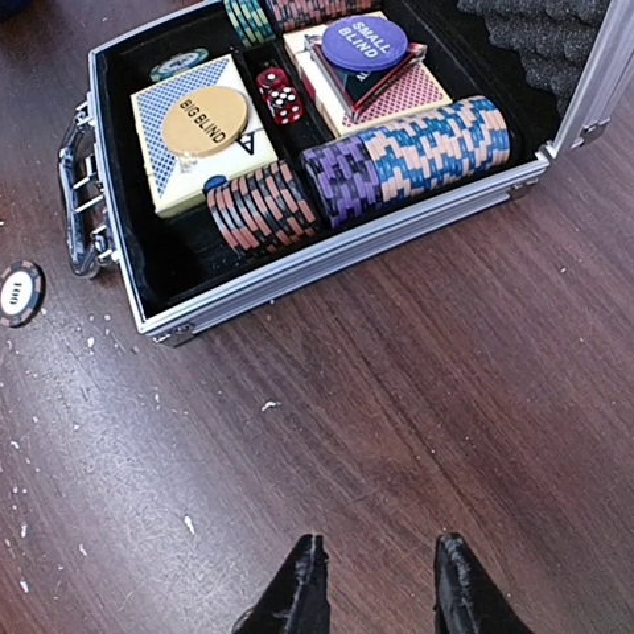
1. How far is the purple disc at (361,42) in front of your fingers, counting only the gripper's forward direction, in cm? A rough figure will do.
19 cm.
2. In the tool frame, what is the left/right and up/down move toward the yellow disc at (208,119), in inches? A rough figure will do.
3 in to the left, then 4 in up.
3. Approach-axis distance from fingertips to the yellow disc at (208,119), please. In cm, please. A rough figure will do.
16 cm.
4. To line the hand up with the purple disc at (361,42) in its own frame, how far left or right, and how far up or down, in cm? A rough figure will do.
1 cm to the left, then 14 cm up.
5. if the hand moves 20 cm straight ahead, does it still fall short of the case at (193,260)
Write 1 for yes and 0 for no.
0
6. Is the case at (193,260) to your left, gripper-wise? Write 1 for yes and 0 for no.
1
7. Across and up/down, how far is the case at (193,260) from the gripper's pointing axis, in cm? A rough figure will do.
9 cm to the left, then 3 cm up.
